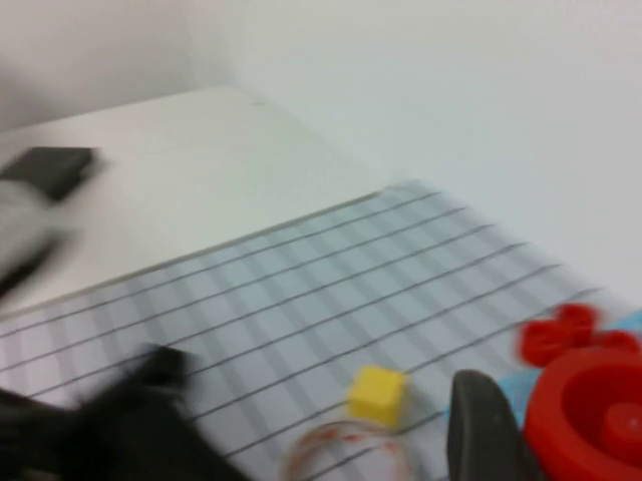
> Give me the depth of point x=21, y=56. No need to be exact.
1108 mm.
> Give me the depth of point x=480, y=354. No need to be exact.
522 mm.
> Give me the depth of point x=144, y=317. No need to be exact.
587 mm.
